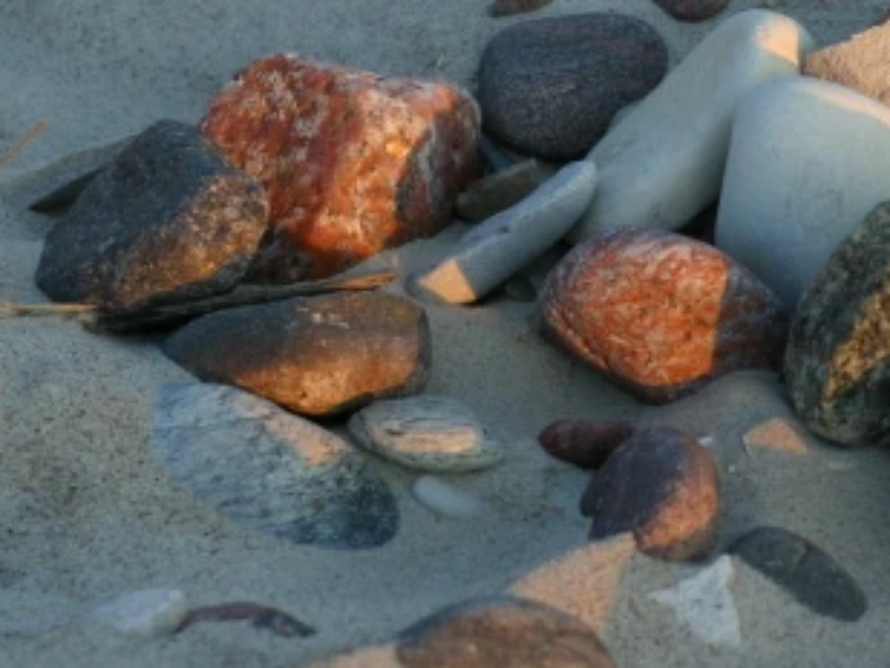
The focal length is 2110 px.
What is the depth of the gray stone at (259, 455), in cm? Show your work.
Edges: (150, 418), (398, 530)
Physical span ≈ 29.9 cm
Span in the image = sqrt((398 - 150)^2 + (530 - 418)^2) = 272 px
Distance from the camera = focal length * physical span / span in the image = 2110 * 29.9 / 272 = 231.9 cm
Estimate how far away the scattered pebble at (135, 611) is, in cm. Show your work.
Edges: (92, 615), (190, 609)
Physical span ≈ 9.7 cm
Span in the image = sqrt((190 - 92)^2 + (615 - 609)^2) = 98 px
Distance from the camera = focal length * physical span / span in the image = 2110 * 9.7 / 98 = 208.8 cm
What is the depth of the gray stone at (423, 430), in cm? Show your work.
Edges: (349, 434), (492, 435)
Physical span ≈ 16.3 cm
Span in the image = sqrt((492 - 349)^2 + (435 - 434)^2) = 143 px
Distance from the camera = focal length * physical span / span in the image = 2110 * 16.3 / 143 = 240.5 cm
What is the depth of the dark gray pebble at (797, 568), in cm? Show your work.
Edges: (744, 532), (863, 615)
Physical span ≈ 15.5 cm
Span in the image = sqrt((863 - 744)^2 + (615 - 532)^2) = 145 px
Distance from the camera = focal length * physical span / span in the image = 2110 * 15.5 / 145 = 225.6 cm
